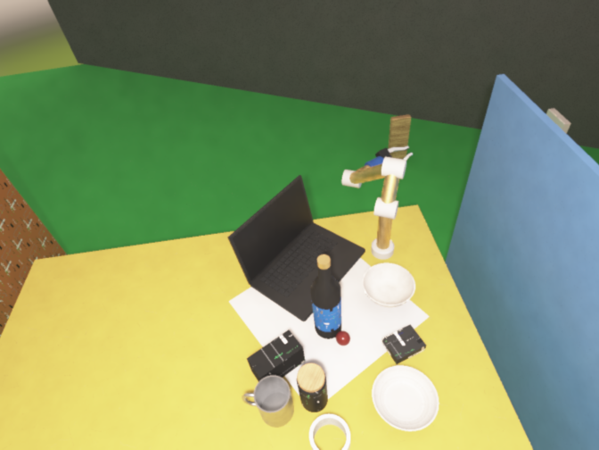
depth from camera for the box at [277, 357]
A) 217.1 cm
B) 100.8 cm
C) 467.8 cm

B

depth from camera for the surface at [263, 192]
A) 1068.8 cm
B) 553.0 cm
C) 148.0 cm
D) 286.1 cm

D

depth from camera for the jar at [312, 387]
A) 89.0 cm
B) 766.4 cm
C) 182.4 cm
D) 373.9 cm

A

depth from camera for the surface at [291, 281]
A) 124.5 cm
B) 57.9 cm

A

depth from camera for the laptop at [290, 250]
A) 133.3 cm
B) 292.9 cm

A

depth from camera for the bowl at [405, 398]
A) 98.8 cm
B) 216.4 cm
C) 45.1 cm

A

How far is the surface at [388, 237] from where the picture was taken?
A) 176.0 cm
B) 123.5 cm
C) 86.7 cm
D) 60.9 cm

B

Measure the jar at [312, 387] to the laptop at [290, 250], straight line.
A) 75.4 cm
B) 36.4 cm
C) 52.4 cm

C

